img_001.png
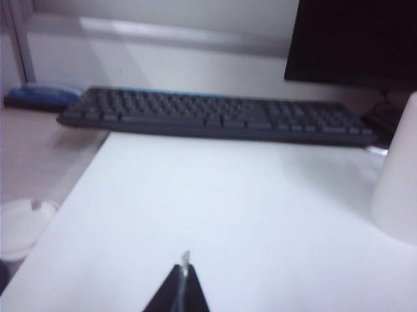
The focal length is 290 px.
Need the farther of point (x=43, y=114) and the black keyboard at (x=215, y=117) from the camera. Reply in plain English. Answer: Point (x=43, y=114) is farther.
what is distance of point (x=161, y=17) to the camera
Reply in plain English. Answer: About 564 mm.
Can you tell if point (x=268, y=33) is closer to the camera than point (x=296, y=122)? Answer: No.
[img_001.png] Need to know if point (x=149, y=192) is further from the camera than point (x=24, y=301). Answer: Yes.
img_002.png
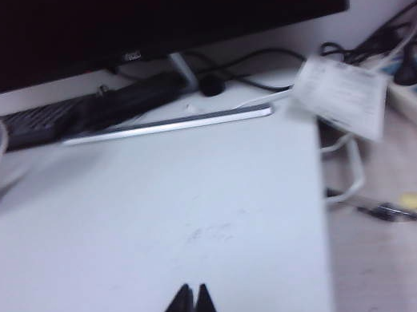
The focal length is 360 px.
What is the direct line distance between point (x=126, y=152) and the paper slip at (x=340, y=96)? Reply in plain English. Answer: It's about 266 mm.
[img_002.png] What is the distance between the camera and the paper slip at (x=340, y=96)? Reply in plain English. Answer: The depth is 424 mm.
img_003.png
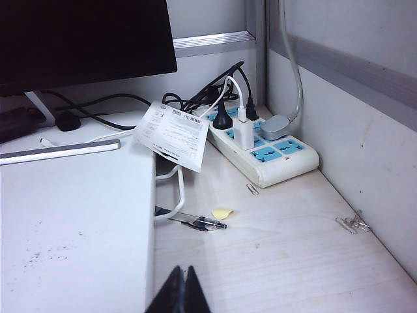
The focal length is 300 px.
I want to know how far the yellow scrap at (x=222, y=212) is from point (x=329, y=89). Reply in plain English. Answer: Somewhere around 216 mm.
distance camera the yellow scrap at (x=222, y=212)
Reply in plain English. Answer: That's 385 mm.
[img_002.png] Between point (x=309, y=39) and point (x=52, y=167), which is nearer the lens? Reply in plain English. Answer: I'd say point (x=52, y=167).
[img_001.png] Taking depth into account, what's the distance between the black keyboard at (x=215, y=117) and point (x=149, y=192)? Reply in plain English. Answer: Somewhere around 169 mm.
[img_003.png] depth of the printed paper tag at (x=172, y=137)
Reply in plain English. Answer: The camera is 456 mm from the printed paper tag at (x=172, y=137).
